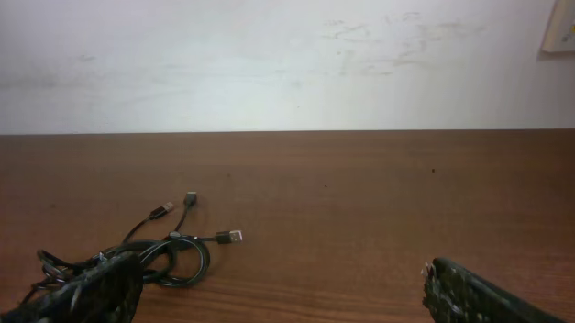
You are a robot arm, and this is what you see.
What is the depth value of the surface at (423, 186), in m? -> 0.427 m
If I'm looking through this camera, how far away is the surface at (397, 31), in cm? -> 52.2 cm
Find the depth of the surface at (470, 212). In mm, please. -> 370 mm
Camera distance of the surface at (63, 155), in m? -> 0.623 m
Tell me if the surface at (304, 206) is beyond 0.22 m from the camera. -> yes
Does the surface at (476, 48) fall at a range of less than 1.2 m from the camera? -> yes
